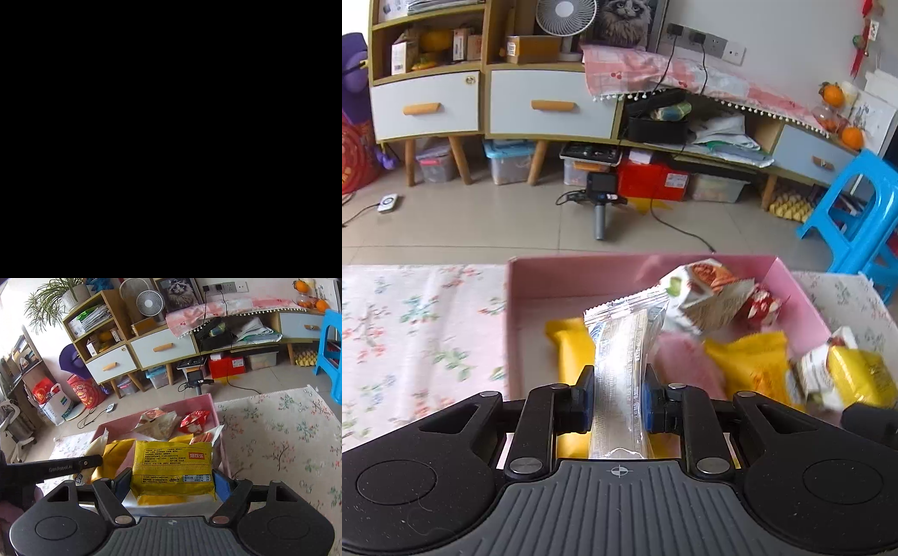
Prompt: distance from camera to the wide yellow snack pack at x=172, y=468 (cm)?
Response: Roughly 12.8 cm

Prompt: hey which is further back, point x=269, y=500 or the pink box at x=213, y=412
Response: The pink box at x=213, y=412

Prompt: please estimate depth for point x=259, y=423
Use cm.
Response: Roughly 26.2 cm

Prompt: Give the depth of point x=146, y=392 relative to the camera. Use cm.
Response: Roughly 121.9 cm

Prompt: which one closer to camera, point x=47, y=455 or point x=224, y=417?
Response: Point x=224, y=417

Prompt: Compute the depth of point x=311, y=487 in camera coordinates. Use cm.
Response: Roughly 14.6 cm

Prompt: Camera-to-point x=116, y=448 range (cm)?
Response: Roughly 27.9 cm

